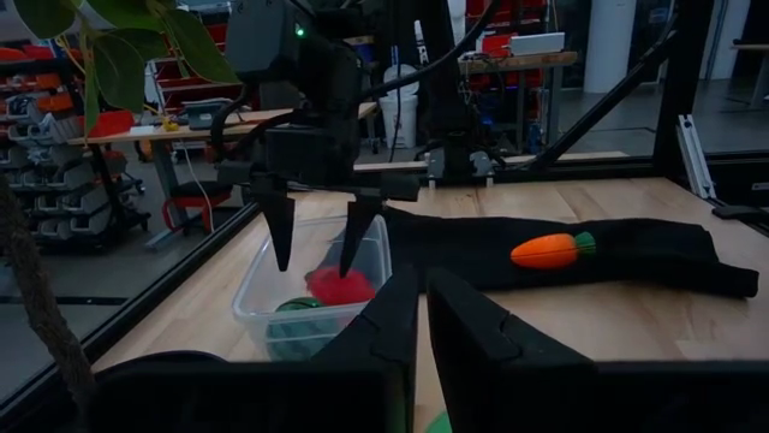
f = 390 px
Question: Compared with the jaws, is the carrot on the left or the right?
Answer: The carrot? right.

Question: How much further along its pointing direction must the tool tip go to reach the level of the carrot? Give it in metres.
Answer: It's 0.306 meters.

